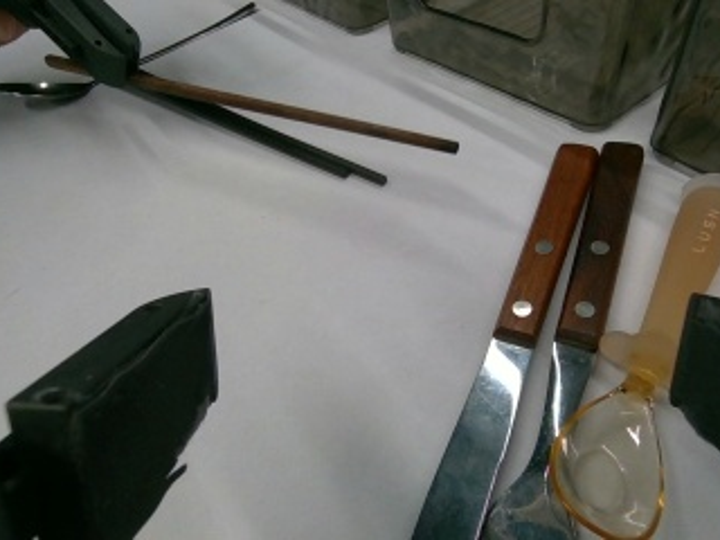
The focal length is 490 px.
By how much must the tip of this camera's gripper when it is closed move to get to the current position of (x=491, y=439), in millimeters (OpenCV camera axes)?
(19, 39, 17)

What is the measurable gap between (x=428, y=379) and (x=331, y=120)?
12.7 cm

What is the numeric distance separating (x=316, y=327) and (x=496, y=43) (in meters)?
0.158

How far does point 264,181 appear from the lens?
0.761ft

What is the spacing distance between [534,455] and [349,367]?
0.199ft

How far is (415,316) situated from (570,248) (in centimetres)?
6.0

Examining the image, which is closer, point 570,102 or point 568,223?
point 568,223

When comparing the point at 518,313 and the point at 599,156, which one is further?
the point at 599,156

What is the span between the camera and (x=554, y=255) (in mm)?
158

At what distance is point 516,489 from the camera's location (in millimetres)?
120

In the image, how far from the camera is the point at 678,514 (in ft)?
0.361

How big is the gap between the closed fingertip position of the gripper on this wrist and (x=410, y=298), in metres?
0.059

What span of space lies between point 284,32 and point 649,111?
0.804 ft

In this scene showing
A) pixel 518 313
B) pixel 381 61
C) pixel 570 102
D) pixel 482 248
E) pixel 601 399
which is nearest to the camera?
pixel 601 399

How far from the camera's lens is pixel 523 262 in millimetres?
160

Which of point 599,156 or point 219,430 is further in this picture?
point 599,156

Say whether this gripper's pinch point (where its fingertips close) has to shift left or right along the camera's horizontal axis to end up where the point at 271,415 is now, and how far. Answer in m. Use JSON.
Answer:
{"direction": "left", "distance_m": 0.044}

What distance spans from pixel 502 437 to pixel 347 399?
0.047 meters

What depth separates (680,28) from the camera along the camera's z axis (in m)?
0.198

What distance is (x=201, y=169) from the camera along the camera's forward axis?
24.9 cm

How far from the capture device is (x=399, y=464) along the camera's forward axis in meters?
0.134

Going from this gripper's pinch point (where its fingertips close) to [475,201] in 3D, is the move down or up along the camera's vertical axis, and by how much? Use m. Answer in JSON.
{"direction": "up", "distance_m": 0.034}

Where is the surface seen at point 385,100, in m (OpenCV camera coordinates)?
(0.014, -0.090, 0.260)

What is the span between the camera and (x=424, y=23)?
0.847 feet

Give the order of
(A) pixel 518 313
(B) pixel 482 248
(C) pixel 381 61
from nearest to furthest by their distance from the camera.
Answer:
(A) pixel 518 313 → (B) pixel 482 248 → (C) pixel 381 61

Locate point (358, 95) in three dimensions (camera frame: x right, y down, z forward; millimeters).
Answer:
(0, -95, 267)

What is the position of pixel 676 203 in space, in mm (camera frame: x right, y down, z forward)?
(118, -25, 174)
